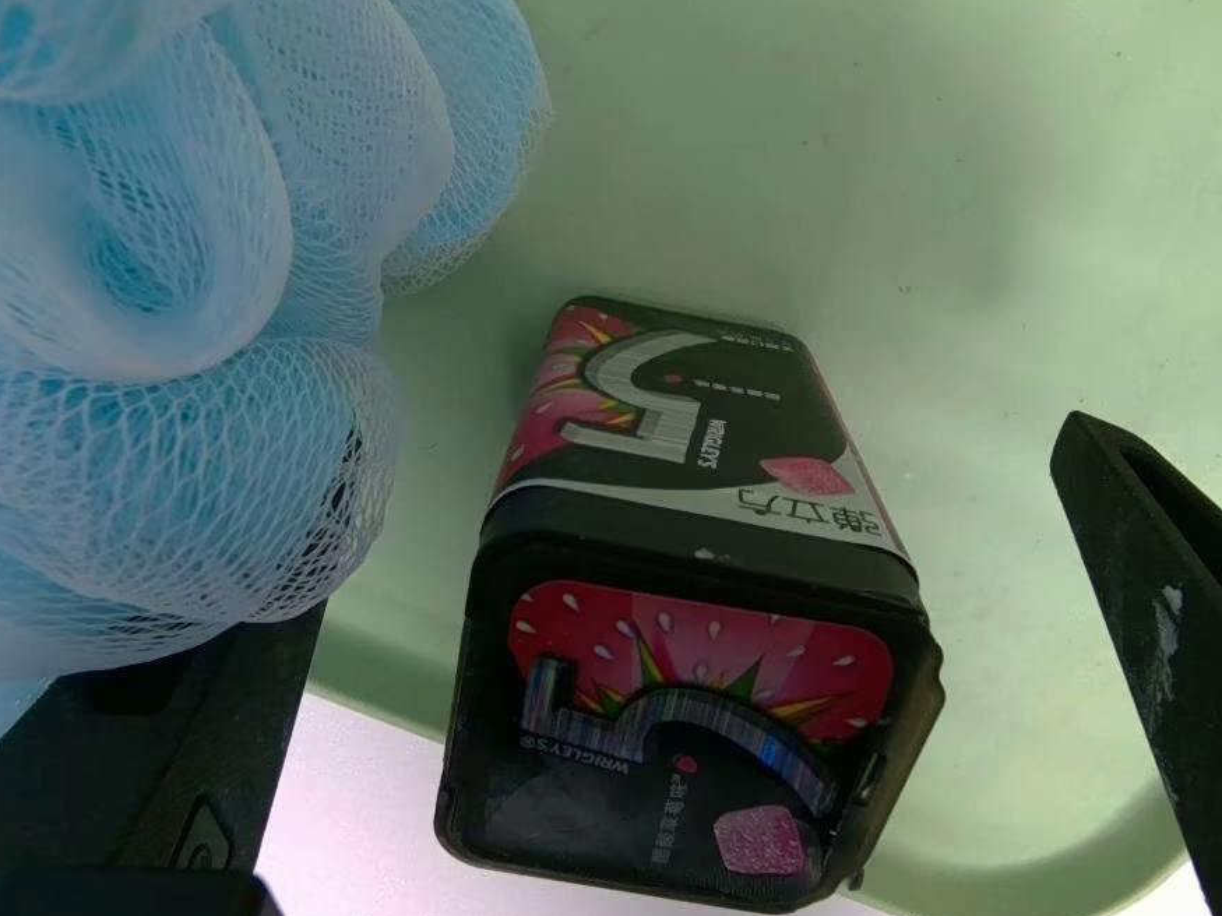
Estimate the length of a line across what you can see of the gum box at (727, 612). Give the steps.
Actual span ≈ 4.2 cm
Endpoints: (470, 570), (940, 648)
Apparent span = √((940 − 470)² + (648 − 570)²) = 476 px
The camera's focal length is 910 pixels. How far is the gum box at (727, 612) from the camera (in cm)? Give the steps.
Distance from the camera = focal length × actual span ÷ apparent span = 910 × 4.2 ÷ 476 = 8.0 cm
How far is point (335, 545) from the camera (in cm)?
8.2
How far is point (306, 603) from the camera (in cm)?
8.1
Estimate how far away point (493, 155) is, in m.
0.101
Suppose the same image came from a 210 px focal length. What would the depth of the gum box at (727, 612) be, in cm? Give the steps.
Distance from the camera = focal length × actual span ÷ apparent span = 210 × 4.2 ÷ 476 = 1.9 cm
